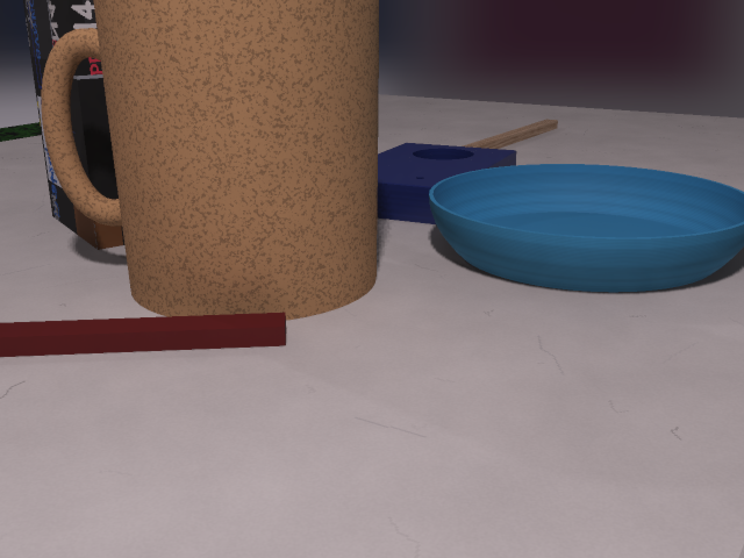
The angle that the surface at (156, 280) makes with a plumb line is 1°.
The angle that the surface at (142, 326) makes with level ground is 1°.
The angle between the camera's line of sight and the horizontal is 19°.
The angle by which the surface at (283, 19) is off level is 89°.
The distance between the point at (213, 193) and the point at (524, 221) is 167 mm.
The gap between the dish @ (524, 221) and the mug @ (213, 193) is 25 mm.
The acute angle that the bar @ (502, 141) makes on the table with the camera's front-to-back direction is 34°.
